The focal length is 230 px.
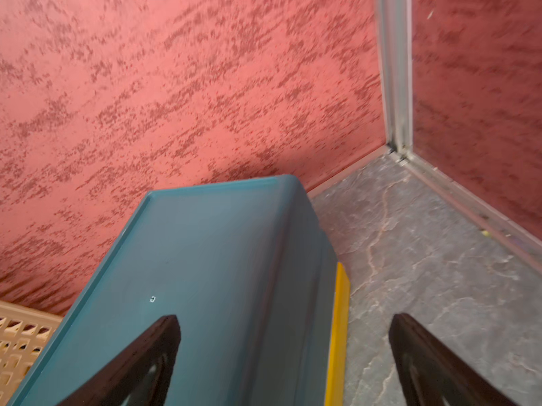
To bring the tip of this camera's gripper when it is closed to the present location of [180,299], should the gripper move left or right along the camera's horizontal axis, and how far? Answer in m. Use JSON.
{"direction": "left", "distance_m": 0.066}

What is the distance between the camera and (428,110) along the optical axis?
36.8 cm

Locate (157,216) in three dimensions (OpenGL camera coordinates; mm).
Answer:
(-111, -12, -228)

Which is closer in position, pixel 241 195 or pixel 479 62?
pixel 241 195

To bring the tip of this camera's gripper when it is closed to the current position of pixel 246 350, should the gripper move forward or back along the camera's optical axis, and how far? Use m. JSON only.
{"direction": "forward", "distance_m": 0.025}

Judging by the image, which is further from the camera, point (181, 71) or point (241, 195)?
point (181, 71)

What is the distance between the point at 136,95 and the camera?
30.0 centimetres

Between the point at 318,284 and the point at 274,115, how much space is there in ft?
0.87

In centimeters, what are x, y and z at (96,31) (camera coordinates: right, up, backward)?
(-18.9, 17.5, -25.3)

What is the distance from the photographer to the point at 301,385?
163mm

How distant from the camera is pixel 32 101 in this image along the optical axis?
0.27m

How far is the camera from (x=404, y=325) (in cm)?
8.4

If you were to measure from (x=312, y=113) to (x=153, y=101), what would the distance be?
0.804 ft

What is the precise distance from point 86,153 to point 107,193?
6.6 centimetres

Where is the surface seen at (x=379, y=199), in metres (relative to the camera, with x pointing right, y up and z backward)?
(0.187, 0.006, -0.386)

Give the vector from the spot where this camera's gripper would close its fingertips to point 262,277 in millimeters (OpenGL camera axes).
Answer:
(-10, 7, -44)

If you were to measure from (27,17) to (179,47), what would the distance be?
13.9 cm

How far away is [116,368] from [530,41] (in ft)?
1.22

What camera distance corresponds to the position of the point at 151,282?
17.9 cm

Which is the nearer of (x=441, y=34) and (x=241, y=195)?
(x=241, y=195)

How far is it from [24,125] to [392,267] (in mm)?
501

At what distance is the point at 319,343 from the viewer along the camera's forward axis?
0.659 feet

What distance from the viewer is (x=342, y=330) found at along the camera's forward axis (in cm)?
27.2

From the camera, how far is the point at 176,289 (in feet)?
0.54

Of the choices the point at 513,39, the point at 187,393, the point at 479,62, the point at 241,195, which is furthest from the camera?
the point at 479,62

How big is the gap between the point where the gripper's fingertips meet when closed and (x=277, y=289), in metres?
0.04

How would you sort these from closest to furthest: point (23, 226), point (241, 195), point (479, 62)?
point (241, 195), point (479, 62), point (23, 226)
